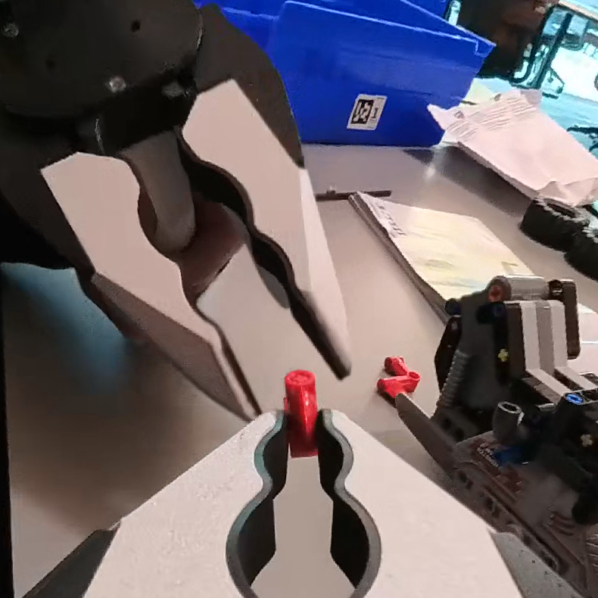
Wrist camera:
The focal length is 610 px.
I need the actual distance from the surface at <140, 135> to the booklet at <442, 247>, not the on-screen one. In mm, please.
roughly 308 mm

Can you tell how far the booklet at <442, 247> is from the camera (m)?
roughly 0.492 m

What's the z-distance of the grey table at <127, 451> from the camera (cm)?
roughly 22.9 cm

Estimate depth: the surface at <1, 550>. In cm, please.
roughly 20.9 cm

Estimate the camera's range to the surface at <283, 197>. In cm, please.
roughly 20.1 cm

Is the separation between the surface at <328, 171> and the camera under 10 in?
no

